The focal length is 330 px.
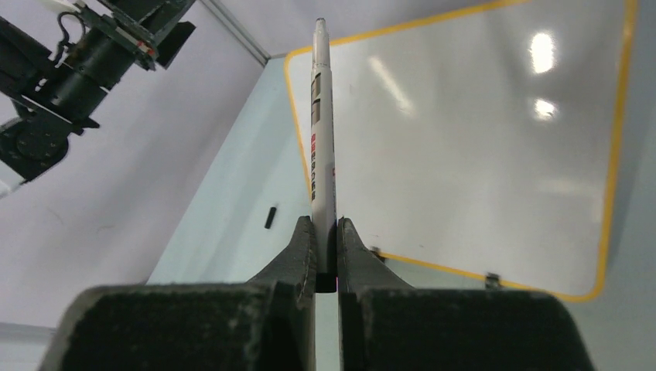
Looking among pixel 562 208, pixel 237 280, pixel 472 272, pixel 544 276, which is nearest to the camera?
pixel 562 208

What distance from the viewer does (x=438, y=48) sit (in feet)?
1.040

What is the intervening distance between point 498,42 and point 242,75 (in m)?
0.813

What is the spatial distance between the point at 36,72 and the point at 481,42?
47.5 centimetres

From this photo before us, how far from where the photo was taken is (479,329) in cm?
3.2

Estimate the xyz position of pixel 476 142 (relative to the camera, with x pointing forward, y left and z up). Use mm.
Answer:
(325, -143, 44)

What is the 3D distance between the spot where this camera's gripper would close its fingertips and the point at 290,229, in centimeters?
45.9

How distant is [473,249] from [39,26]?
0.840 metres

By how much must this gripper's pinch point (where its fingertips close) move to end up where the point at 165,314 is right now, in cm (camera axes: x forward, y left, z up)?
(-11.7, 1.6, 0.4)

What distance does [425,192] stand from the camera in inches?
14.80

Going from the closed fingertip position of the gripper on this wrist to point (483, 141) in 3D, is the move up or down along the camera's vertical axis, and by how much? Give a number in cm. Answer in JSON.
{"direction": "up", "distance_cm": 6.2}

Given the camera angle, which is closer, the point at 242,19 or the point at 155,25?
the point at 155,25

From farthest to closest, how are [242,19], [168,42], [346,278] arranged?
[242,19], [168,42], [346,278]

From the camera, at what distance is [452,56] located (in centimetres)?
31.2

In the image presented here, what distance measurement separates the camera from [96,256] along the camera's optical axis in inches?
29.48

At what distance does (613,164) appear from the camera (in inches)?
10.55

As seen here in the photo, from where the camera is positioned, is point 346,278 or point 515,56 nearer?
point 346,278

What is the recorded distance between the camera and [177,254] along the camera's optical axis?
759 millimetres

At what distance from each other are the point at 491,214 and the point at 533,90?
126 mm

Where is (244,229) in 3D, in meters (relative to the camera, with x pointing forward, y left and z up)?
(0.669, 0.173, -0.086)

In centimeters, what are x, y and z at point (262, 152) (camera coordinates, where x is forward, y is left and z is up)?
(76.0, 15.6, 7.8)

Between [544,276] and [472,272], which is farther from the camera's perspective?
[472,272]

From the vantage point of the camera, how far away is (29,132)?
1.223 feet

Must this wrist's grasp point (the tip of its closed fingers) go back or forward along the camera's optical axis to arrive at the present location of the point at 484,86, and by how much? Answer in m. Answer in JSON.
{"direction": "forward", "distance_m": 0.155}

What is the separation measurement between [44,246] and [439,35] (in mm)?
826

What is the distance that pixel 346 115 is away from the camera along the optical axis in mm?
403

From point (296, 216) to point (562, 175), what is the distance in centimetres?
41.6
